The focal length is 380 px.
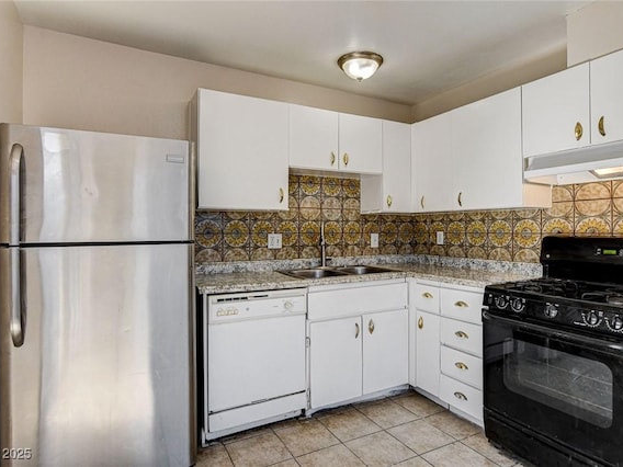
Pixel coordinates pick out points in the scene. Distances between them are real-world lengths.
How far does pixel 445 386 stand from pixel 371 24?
2306 mm

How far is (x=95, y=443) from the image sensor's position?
69.6 inches

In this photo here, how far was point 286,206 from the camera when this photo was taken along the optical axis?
8.81ft

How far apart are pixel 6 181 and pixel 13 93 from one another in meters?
0.81

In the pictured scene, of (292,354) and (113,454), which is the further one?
(292,354)

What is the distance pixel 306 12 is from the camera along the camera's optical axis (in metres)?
2.09

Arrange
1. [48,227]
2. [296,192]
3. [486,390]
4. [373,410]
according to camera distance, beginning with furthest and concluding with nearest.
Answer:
[296,192]
[373,410]
[486,390]
[48,227]

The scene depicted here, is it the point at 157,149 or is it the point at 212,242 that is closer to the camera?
the point at 157,149

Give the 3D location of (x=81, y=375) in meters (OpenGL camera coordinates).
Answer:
(-1.03, -0.64, -1.74)

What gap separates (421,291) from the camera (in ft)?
8.94

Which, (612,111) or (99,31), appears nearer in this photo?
(612,111)

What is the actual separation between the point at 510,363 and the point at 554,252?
818mm

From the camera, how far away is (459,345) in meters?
2.43

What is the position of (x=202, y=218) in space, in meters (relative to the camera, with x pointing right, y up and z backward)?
(-0.77, 0.10, -2.75)

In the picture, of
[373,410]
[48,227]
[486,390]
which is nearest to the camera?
[48,227]

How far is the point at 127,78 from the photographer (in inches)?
100

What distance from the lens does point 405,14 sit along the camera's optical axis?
2.09 m

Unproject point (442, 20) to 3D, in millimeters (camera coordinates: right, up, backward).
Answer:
(741, 1204, -2149)

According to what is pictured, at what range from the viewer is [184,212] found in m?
1.94

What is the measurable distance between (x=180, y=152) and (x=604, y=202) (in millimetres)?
2420

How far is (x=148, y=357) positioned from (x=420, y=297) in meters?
1.80

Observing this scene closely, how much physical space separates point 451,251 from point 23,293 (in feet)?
9.54

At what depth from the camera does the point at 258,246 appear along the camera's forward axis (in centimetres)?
294
